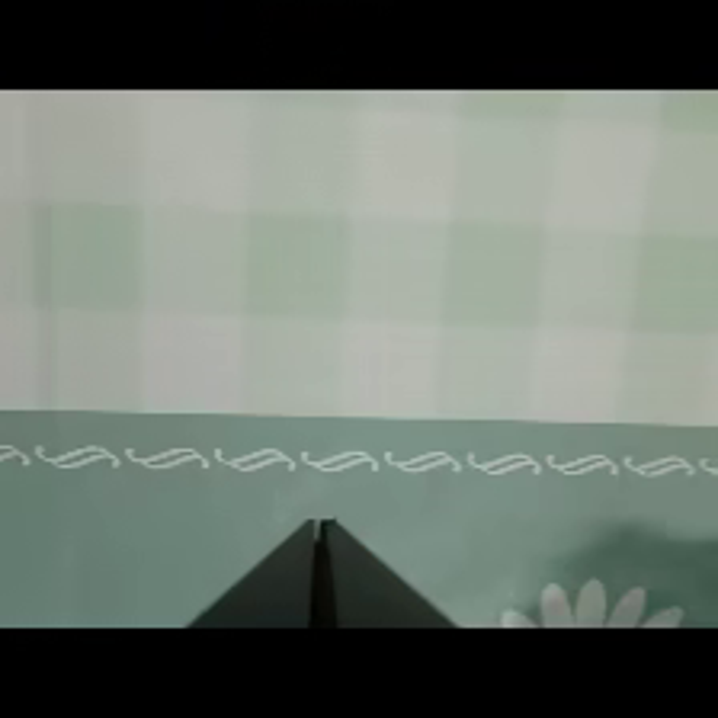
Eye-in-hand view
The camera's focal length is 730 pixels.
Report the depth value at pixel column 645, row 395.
33.6 cm, roughly.

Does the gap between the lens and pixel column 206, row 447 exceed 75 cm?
no

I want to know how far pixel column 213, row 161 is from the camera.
Roughly 28.9 cm.

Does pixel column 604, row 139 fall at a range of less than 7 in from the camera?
no

